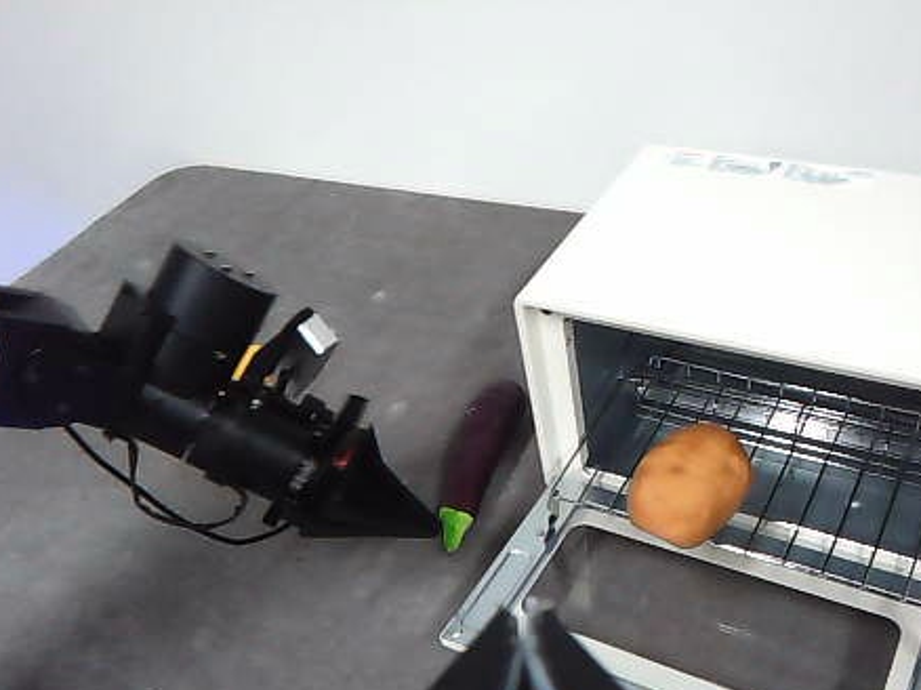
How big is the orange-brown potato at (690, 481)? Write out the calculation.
True size ≈ 7.8 cm
Edge pixels: (663, 537), (718, 426)
Size in pixels = √((718 − 663)² + (537 − 426)²) = 124 px
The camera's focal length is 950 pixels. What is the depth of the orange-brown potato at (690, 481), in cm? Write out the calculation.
Distance = focal length × true size / size in pixels = 950 × 7.8 / 124 = 59.8 cm
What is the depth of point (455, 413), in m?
0.81
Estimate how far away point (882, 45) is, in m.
0.79
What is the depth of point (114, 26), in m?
1.11
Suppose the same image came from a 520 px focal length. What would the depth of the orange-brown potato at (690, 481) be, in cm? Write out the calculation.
Distance = focal length × true size / size in pixels = 520 × 7.8 / 124 = 32.7 cm
